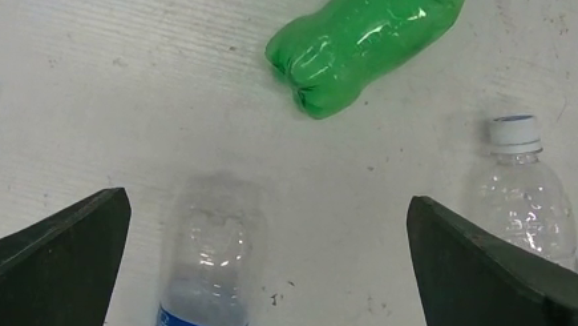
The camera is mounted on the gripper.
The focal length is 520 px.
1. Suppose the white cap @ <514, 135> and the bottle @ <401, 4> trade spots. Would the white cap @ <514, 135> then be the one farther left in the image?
Yes
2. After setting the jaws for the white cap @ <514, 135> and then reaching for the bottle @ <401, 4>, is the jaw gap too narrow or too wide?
Too narrow
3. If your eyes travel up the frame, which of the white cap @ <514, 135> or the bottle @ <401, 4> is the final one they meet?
The bottle
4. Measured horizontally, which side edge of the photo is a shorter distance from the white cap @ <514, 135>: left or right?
Right
